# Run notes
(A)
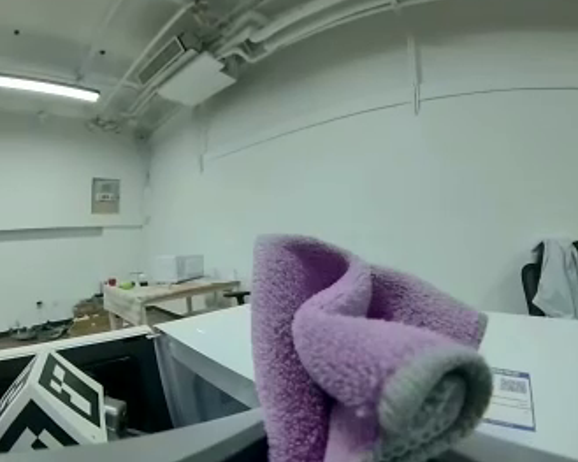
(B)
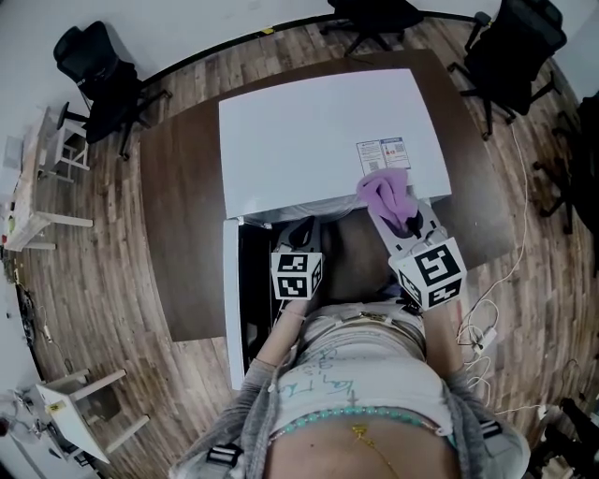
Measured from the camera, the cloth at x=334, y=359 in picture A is 6.3 centimeters away.
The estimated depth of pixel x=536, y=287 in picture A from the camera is 106.7 centimeters.
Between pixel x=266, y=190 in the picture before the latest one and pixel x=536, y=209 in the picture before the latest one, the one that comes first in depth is pixel x=536, y=209 in the picture before the latest one.
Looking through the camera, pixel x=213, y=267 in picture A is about 318.9 centimeters away.
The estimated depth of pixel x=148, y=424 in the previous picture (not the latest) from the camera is 25.8 centimeters.
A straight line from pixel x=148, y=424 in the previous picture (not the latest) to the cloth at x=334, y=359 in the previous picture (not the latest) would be 33.1 centimeters long.
